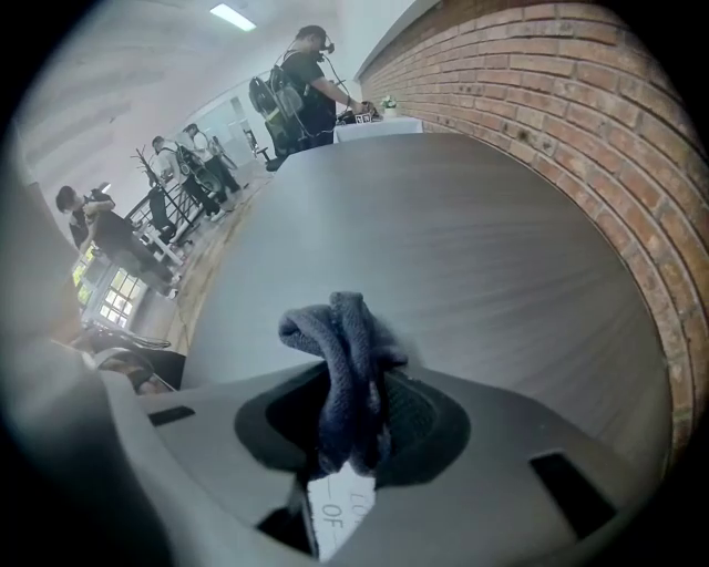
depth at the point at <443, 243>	7.4 in
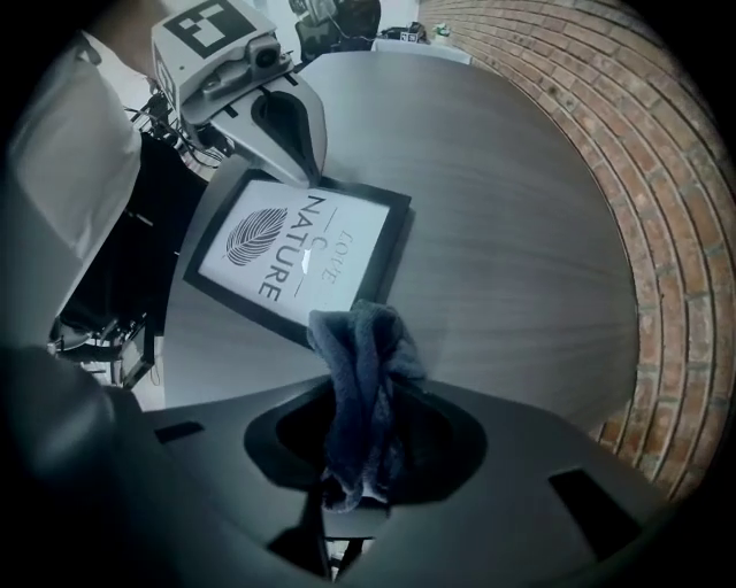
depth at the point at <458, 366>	5.1 in
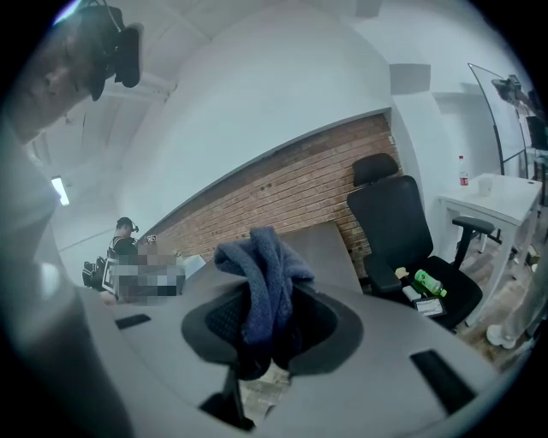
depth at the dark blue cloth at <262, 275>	3.3 in
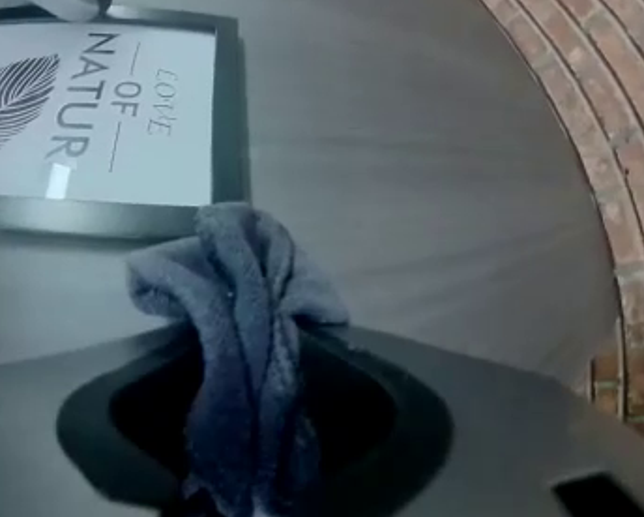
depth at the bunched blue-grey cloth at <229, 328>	3.5 in
